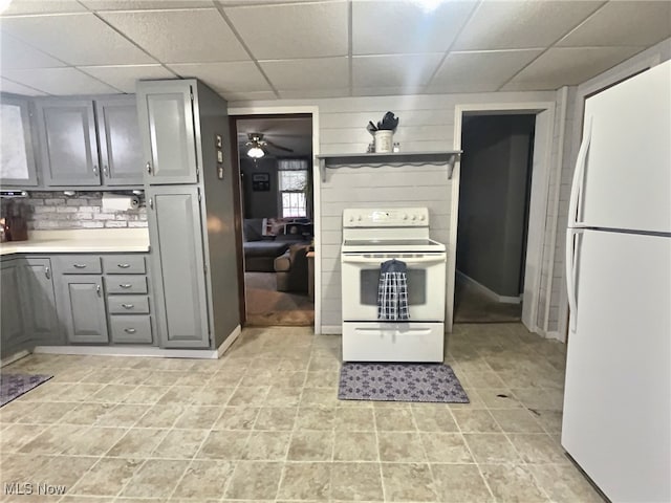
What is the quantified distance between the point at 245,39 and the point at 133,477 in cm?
238

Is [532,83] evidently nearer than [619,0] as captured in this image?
No

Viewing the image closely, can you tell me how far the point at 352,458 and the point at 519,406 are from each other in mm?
1153

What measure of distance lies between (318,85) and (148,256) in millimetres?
1991

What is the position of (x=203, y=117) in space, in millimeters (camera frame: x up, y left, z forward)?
(1062, 1045, 2520)

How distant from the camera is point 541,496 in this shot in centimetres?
138

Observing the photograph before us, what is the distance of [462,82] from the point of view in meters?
2.58

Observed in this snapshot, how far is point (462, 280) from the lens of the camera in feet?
16.9

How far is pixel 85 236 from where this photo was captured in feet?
10.2

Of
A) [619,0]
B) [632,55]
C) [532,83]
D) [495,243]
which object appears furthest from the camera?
[495,243]

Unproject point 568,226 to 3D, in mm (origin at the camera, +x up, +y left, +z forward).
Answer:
(114, -1076, 1463)

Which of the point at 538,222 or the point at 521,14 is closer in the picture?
the point at 521,14

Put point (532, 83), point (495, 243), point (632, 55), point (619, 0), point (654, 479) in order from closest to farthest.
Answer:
point (654, 479)
point (619, 0)
point (632, 55)
point (532, 83)
point (495, 243)

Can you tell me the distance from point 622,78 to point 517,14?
50.2 inches

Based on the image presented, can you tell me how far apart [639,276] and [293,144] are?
586cm

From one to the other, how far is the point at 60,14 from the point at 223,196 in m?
1.55

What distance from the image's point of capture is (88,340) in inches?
108

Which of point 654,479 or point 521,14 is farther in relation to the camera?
point 521,14

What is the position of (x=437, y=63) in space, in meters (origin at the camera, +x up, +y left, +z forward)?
(1.32, -0.72, 2.23)

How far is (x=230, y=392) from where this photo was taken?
86.9 inches

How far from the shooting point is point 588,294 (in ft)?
4.59

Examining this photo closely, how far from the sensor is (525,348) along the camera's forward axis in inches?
110

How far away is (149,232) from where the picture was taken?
2.55 meters
